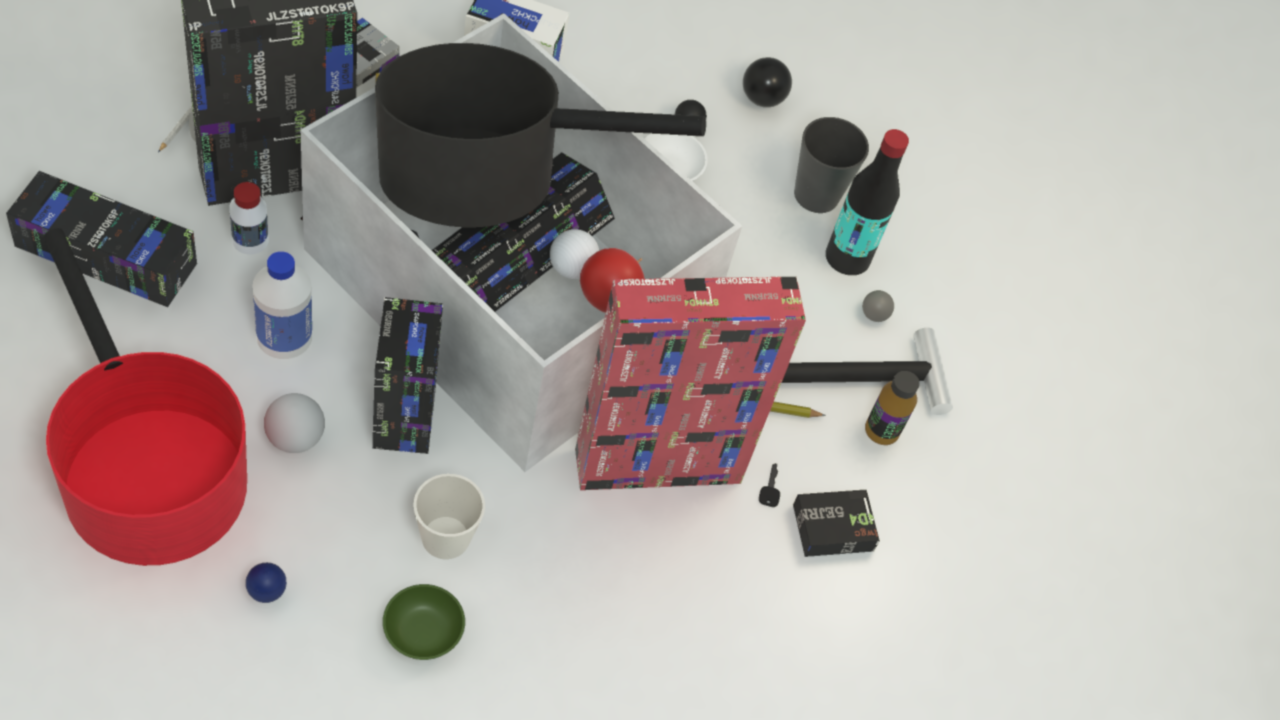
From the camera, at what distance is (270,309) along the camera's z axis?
1.904 m

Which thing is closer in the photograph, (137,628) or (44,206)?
(137,628)

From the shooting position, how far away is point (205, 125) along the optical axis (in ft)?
6.457

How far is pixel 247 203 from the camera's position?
1988 mm

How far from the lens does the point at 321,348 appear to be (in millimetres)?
2001

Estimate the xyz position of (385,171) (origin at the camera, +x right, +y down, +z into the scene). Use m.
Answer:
(-0.280, -0.207, 1.884)

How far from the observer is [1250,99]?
2.457 metres

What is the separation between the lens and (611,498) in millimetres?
1948

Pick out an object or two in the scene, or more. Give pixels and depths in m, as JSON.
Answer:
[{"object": "cup", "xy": [828, 162], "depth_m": 2.230}]

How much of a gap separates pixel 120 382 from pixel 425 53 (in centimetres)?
49.6

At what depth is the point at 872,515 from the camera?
195.4cm

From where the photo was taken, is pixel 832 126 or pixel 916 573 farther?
pixel 832 126

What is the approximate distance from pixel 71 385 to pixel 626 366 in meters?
0.585

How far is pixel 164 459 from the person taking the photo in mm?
1888

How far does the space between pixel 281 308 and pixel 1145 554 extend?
103.6cm

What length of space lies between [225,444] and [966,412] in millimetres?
877

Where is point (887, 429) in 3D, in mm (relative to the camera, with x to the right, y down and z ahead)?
(290, 82, 2012)

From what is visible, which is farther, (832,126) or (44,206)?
(832,126)
